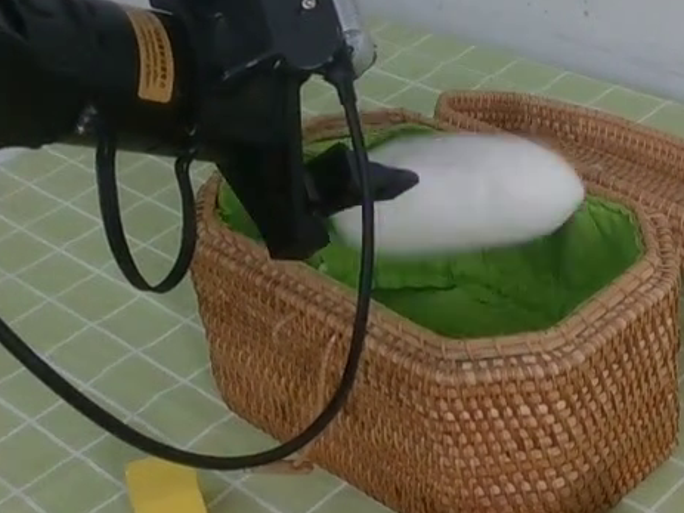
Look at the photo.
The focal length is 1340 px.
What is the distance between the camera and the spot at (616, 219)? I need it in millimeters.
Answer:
680 mm, roughly.
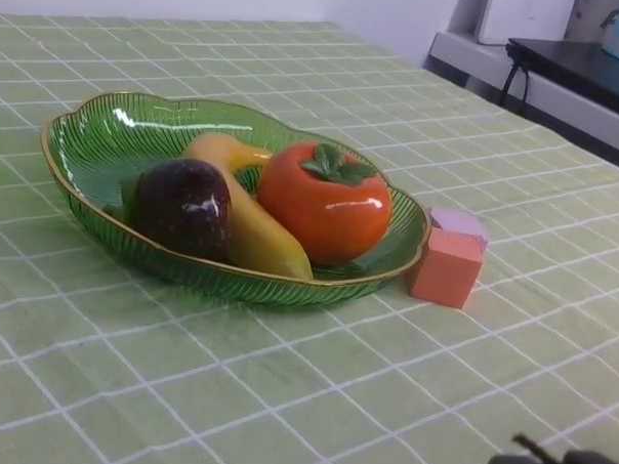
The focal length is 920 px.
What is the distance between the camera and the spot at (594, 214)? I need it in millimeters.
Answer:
824 mm, roughly.
